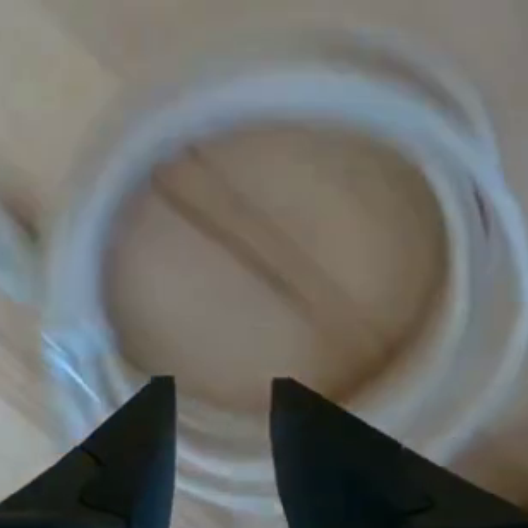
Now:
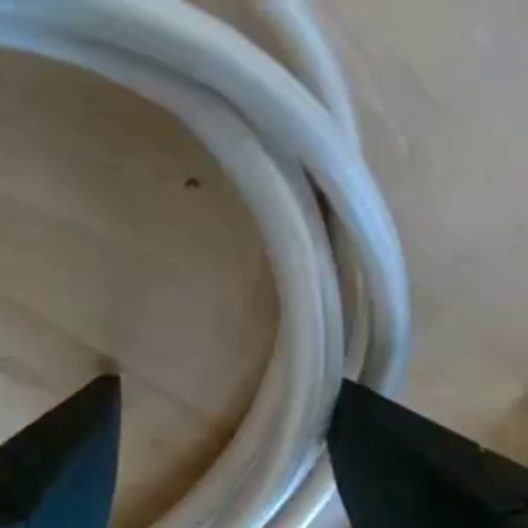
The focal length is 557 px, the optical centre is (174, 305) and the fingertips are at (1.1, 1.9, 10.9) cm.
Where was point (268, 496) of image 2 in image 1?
[406, 405]
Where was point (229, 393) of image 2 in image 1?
[403, 321]
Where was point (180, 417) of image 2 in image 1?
[369, 332]
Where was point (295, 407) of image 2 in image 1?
[440, 351]
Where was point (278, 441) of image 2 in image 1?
[422, 374]
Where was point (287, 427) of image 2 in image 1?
[429, 365]
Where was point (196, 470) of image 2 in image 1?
[364, 377]
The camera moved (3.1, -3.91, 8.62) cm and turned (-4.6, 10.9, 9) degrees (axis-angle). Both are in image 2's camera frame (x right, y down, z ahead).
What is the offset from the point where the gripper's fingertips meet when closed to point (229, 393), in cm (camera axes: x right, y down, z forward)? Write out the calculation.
Same point in image 1: (403, 321)
Lens distortion: small
With the camera's turn undone = (403, 321) rotated by (4.6, -10.9, -9) degrees = (284, 251)
Parallax in y = 251 − 393 = -142 px
Pixels from centre = 251 − 305 = -54 px
Depth = (focal length × move down − pixels from centre × move ahead) ÷ parallax = (557 × (-3.91) − (-54) × 8.62) ÷ (-142) = (-2177.87 − (-465.48)) ÷ (-142) = -1712.39 ÷ (-142) = 12.1 cm
Right of the camera = (x − centre x) × depth ÷ focal length = (229 − 174) × 12.1 ÷ 557 = 1.2 cm
Down from the camera = (y − centre y) × depth ÷ focal length = (393 − 305) × 12.1 ÷ 557 = 1.9 cm
Offset = (right, down, depth) − fingertips = (1.2, 1.9, 12.1) − (1.1, 1.9, 10.9) = (0.1, 0.0, 1.2) cm
Is that point where the fingertips would close? maybe
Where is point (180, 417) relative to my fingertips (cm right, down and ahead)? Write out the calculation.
Same point in image 1: (369, 332)
Lens distortion: small
With the camera's turn undone = (369, 332) rotated by (4.6, -10.9, -9) degrees = (255, 266)
Parallax in y = 266 − 417 = -151 px
Pixels from centre = 266 − 305 = -39 px
Depth = (focal length × move down − pixels from centre × move ahead) ÷ parallax = (557 × (-3.91) − (-39) × 8.62) ÷ (-151) = (-2177.87 − (-336.18)) ÷ (-151) = -1841.69 ÷ (-151) = 12.2 cm
Right of the camera = (x − centre x) × depth ÷ focal length = (180 − 174) × 12.2 ÷ 557 = 0.1 cm
Down from the camera = (y − centre y) × depth ÷ focal length = (417 − 305) × 12.2 ÷ 557 = 2.5 cm
Offset = (right, down, depth) − fingertips = (0.1, 2.5, 12.2) − (1.1, 1.9, 10.9) = (-1.0, 0.6, 1.3) cm
Is that point where the fingertips would close? maybe
